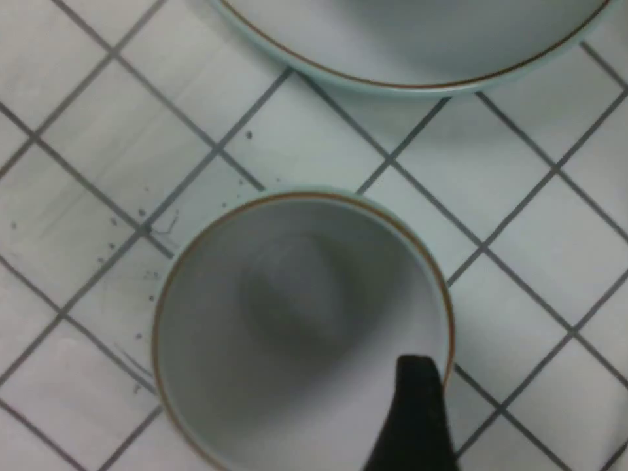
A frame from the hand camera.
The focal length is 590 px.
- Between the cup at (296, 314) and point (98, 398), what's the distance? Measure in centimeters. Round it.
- approx. 8 cm
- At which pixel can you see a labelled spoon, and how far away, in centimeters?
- I don't see a labelled spoon.
